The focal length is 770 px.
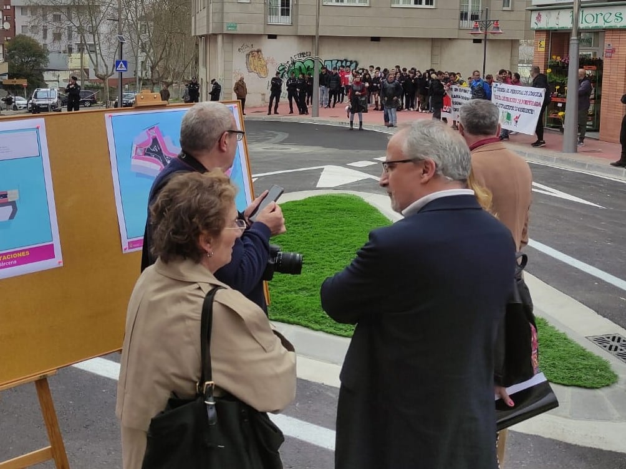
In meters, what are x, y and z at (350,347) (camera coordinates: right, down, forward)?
(0.13, 0.40, 2.71)

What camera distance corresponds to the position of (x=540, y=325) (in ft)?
21.5

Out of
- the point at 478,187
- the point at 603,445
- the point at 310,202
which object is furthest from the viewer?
the point at 310,202

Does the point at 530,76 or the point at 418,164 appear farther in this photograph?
the point at 530,76

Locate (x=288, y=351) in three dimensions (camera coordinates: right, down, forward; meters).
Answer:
(-0.08, 0.41, 2.67)

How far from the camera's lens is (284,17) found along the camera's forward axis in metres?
43.6

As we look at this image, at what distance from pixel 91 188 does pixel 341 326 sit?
111 inches

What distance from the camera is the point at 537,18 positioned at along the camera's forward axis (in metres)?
25.3

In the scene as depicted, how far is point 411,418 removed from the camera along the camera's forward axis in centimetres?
258

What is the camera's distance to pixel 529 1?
4653 cm

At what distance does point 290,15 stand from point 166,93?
8.72 meters

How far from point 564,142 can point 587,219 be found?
767 centimetres

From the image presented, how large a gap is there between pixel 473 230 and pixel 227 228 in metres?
0.82

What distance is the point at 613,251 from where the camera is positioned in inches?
371

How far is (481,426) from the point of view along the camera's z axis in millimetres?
2613

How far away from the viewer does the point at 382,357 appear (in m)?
2.60

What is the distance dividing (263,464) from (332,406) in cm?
259

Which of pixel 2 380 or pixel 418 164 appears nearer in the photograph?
pixel 418 164

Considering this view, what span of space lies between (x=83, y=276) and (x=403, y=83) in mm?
30941

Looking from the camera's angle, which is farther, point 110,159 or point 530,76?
point 530,76

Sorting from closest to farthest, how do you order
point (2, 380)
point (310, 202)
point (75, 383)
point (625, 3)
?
1. point (2, 380)
2. point (75, 383)
3. point (310, 202)
4. point (625, 3)

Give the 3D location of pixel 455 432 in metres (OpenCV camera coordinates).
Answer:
(0.48, 0.66, 2.57)

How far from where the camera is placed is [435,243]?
97.2 inches
